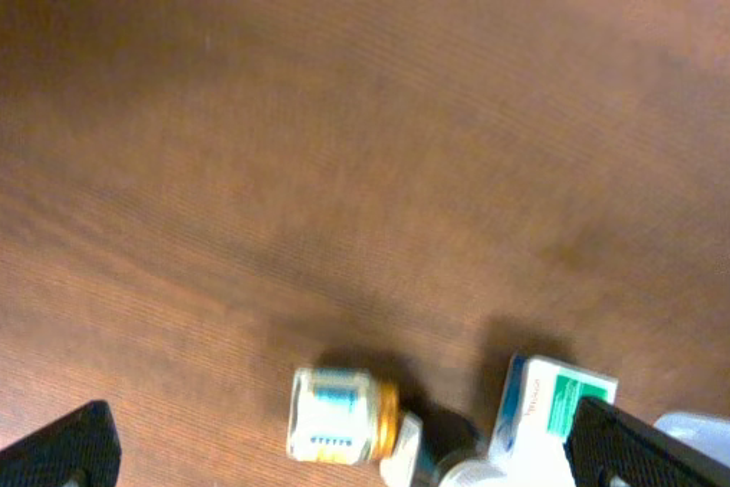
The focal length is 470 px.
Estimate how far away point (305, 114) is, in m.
0.280
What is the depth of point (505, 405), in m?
0.262
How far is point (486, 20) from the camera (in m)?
0.304
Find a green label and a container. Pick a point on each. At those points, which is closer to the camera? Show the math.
Green label: at (571, 390), depth: about 24.7 cm
Container: at (344, 411), depth: about 22.0 cm
Comparison: 22.0 < 24.7
Closer: container
